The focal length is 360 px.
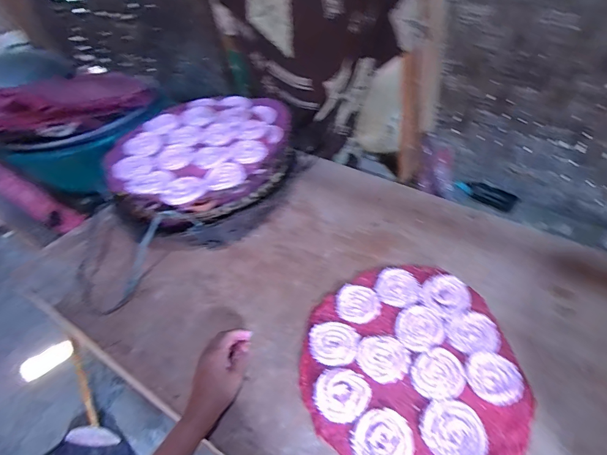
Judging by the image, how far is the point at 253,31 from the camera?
86.7cm

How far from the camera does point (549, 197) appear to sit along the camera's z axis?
2.637ft

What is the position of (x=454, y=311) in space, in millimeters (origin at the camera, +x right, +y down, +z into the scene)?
(262, 145, 586)

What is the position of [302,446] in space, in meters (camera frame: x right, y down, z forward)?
(0.001, 0.302, 0.493)

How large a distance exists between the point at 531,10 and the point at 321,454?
0.824 m

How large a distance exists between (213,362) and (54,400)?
1461mm

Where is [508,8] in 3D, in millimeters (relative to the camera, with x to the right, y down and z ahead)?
(390, -418, 636)

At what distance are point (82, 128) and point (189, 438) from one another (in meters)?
0.757

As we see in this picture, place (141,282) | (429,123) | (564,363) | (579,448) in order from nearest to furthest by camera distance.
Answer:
1. (579,448)
2. (564,363)
3. (141,282)
4. (429,123)

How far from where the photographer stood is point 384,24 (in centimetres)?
66.8

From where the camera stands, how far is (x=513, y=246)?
2.122 ft

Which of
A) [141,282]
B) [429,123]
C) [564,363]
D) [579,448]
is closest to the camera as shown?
[579,448]

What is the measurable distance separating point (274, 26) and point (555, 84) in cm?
61.6

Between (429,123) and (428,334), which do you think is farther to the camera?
(429,123)

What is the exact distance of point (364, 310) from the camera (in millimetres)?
617

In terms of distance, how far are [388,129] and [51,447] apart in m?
1.695

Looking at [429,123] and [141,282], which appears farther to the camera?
[429,123]

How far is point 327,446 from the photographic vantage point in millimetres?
488

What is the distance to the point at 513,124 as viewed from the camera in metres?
0.776

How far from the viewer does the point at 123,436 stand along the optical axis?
1.409 m

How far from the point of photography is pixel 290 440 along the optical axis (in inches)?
19.76

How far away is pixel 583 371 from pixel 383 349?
306 millimetres

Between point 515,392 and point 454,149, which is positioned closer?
point 515,392
